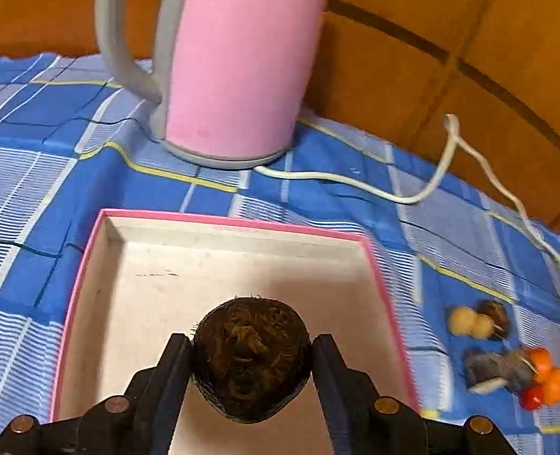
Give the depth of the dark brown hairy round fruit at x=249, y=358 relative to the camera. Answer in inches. ~3.8 inches
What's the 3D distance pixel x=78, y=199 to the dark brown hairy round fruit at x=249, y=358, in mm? ~203 millimetres
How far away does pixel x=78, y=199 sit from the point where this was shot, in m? ~0.222 metres
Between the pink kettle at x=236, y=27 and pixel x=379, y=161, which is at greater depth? pixel x=379, y=161
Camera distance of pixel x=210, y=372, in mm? ~97 millimetres
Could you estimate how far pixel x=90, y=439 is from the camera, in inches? ~2.0 inches
